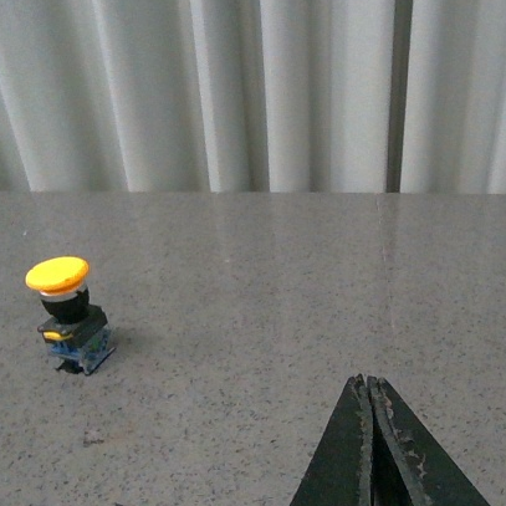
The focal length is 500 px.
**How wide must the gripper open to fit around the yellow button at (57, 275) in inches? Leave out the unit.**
1.5

